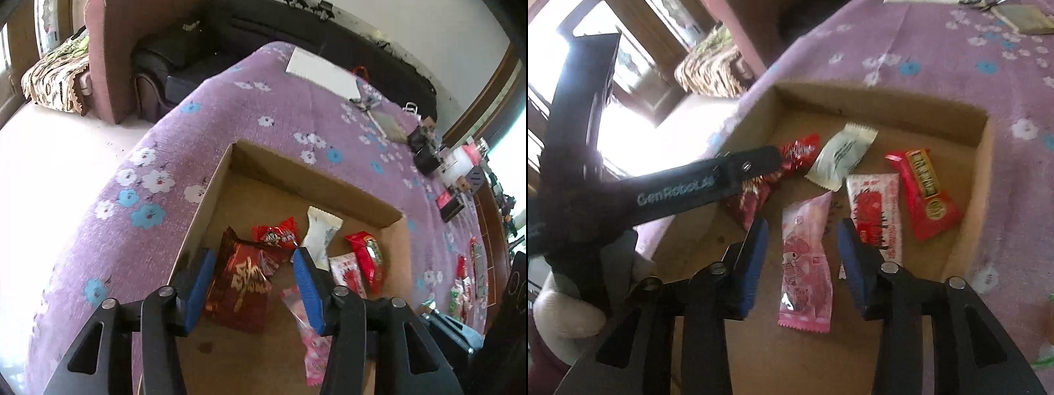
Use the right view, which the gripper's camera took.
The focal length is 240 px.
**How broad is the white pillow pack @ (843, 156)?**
2.9 cm

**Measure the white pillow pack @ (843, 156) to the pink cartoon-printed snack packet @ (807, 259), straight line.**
7.8 cm

